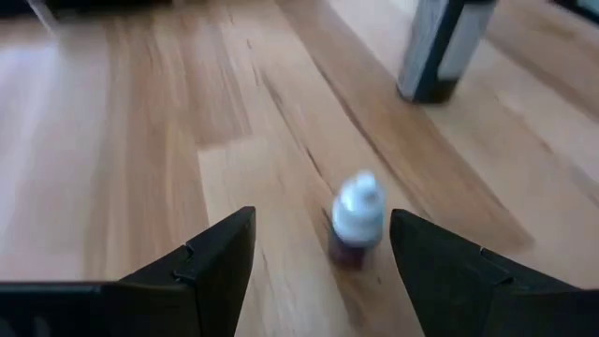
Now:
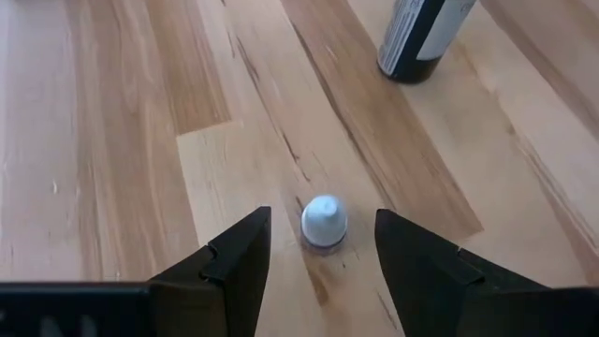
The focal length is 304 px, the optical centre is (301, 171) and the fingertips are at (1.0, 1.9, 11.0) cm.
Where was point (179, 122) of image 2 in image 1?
[201, 137]
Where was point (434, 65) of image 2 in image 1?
[452, 88]
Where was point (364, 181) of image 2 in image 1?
[394, 192]
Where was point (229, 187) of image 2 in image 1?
[250, 196]
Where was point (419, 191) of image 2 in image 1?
[456, 203]
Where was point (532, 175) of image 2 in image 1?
[579, 189]
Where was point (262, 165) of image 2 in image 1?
[285, 176]
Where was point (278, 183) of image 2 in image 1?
[301, 193]
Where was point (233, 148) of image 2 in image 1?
[255, 160]
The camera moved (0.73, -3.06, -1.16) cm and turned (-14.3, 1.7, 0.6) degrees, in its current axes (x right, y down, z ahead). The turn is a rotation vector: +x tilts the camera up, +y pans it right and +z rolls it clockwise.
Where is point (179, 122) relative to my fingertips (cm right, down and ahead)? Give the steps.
Same point in image 1: (201, 137)
Lens distortion: small
Without the rotation = (201, 137) rotated by (14.3, -1.7, -0.6) degrees = (183, 57)
Disparity in y = 57 - 122 = -65 px
Pixels from centre = 57 - 171 = -114 px
Depth = (focal length * move down - pixels from centre * move ahead) / disparity = (304 * (-3.06) - (-114) * (-1.16)) / (-65) = (-930.24 - 132.24) / (-65) = -1062.48 / (-65) = 16.3 cm
Right of the camera = (x - centre x) * depth / focal length = (179 - 301) * 16.3 / 304 = -6.5 cm
Down from the camera = (y - centre y) * depth / focal length = (122 - 171) * 16.3 / 304 = -2.6 cm
Offset = (right, down, depth) - fingertips = (-6.5, -2.6, 16.3) - (1.0, 1.9, 11.0) = (-7.5, -4.5, 5.3) cm
Between the fingers? no
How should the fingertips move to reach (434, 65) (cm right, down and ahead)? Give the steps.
Same point in image 1: (452, 88)
Lens distortion: small
Without the rotation = (452, 88) rotated by (14.3, -1.7, -0.6) degrees = (455, -1)
Disparity in y = -1 - 65 = -66 px
Pixels from centre = -1 - 171 = -172 px
Depth = (focal length * move down - pixels from centre * move ahead) / disparity = (304 * (-3.06) - (-172) * (-1.16)) / (-66) = (-930.24 - 199.52) / (-66) = -1129.76 / (-66) = 17.1 cm
Right of the camera = (x - centre x) * depth / focal length = (434 - 301) * 17.1 / 304 = 7.5 cm
Down from the camera = (y - centre y) * depth / focal length = (65 - 171) * 17.1 / 304 = -6.0 cm
Offset = (right, down, depth) - fingertips = (7.5, -6.0, 17.1) - (1.0, 1.9, 11.0) = (6.5, -7.9, 6.1) cm
Between the fingers? no
